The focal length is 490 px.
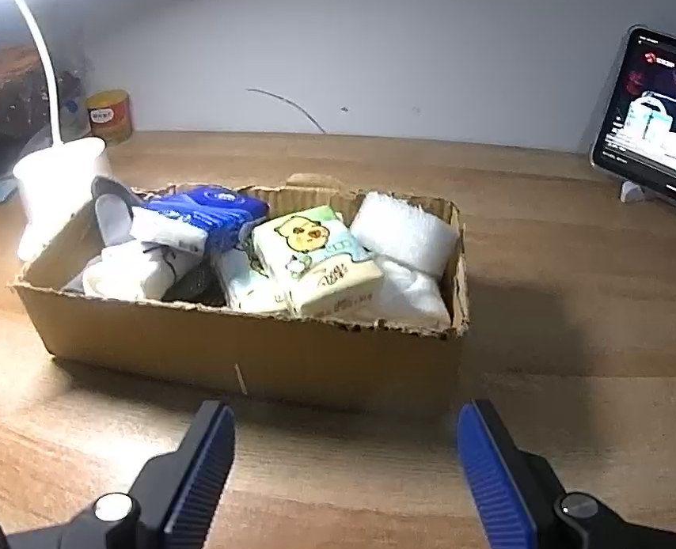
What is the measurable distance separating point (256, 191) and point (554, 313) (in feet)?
0.728

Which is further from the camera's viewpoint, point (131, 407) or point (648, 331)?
point (648, 331)

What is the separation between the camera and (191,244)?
0.251m

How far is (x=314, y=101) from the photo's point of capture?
552 millimetres

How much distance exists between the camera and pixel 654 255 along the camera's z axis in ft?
1.194

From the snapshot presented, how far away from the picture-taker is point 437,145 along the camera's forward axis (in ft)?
1.782

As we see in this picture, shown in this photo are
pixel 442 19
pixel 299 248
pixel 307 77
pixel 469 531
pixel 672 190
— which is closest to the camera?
pixel 469 531

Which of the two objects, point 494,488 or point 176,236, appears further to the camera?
point 176,236

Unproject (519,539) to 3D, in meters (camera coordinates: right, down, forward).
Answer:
(0.031, 0.045, 0.070)

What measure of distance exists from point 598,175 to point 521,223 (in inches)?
6.58

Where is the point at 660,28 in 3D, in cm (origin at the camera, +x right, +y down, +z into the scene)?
(36.7, -28.5, 41.4)

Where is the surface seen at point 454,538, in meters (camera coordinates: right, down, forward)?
(0.055, 0.124, 0.200)

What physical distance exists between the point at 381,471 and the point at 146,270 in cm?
16.5

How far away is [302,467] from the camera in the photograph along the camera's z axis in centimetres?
23.5

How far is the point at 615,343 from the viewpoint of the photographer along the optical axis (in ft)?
0.951

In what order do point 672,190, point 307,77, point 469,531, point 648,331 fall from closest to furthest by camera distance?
point 469,531 → point 648,331 → point 672,190 → point 307,77

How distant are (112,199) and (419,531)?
29.5cm

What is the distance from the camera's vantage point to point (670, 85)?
39.7 cm

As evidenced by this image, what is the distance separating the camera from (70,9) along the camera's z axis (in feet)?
1.626

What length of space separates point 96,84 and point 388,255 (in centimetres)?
52.2

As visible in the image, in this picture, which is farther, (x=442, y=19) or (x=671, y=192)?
(x=442, y=19)

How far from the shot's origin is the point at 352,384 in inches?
9.49

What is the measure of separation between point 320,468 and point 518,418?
0.372 feet
